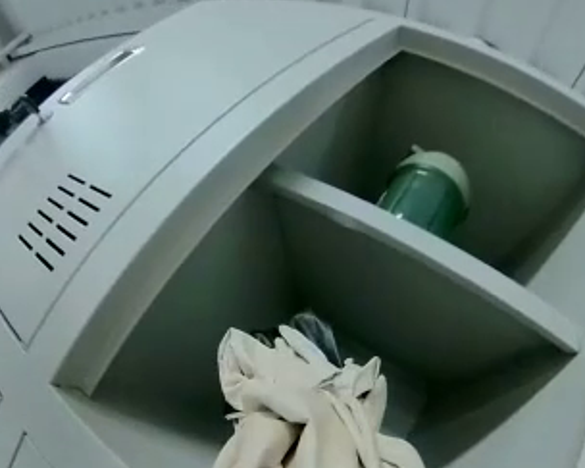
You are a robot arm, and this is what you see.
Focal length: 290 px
Question: Give an estimate of the distance between the green bottle at 420,187 and point 514,461. I need it in mm. Number only.
Answer: 244

Question: Which is closer to the camera if you compare point 514,461 and point 183,78?
Answer: point 514,461

Question: What's the z-distance of the green bottle at 420,187 from the camera (mm)? Number only.
Answer: 270

